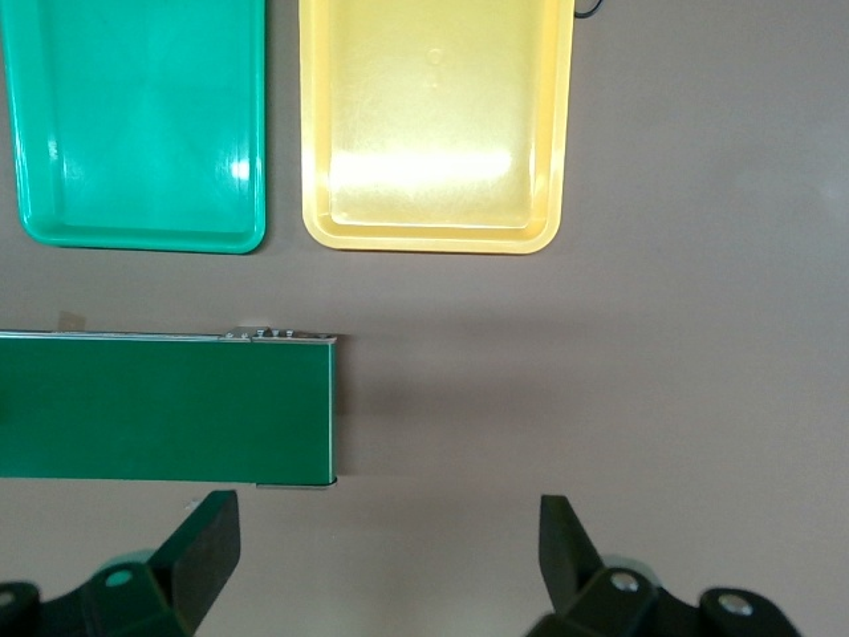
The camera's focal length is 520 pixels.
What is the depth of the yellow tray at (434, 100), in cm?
52.2
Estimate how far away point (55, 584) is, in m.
0.620
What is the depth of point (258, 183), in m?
0.526
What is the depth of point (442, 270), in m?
0.560
